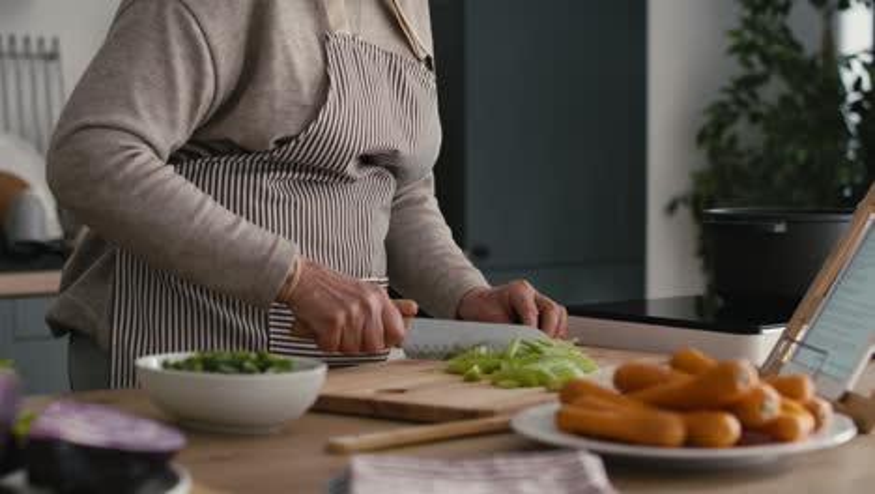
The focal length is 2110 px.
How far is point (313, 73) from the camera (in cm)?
237.7
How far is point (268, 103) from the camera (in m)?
2.334
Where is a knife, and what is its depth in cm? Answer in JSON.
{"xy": [449, 335], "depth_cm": 239.1}
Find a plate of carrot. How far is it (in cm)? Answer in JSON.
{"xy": [688, 412], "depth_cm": 174.9}
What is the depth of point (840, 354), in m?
2.003
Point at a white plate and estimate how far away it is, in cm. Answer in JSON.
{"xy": [679, 457], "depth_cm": 171.2}
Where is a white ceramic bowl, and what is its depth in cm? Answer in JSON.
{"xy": [232, 395], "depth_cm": 184.4}
